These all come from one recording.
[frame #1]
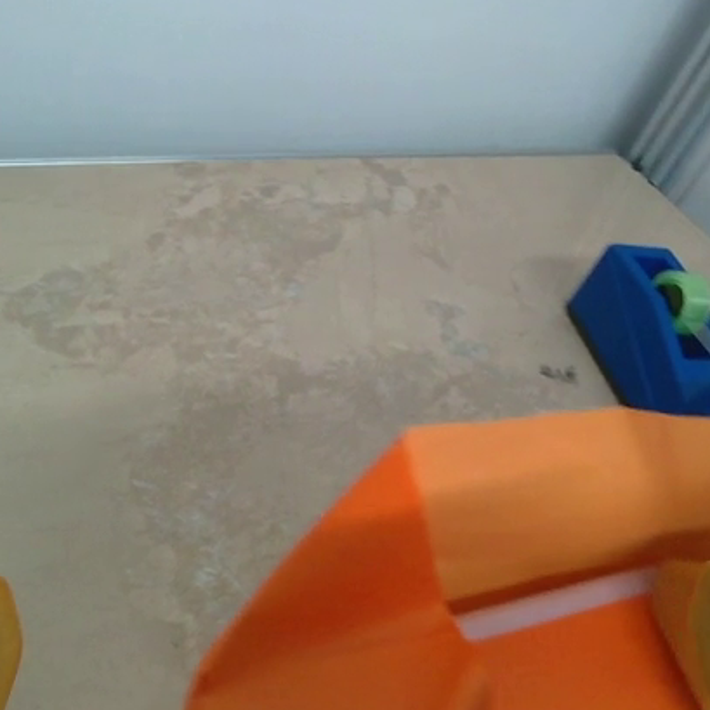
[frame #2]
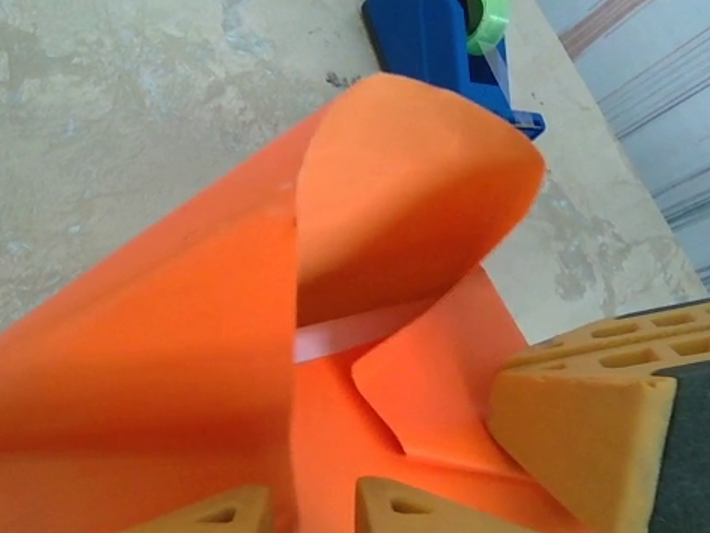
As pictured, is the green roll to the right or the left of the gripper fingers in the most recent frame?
right
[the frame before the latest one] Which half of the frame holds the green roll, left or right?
right
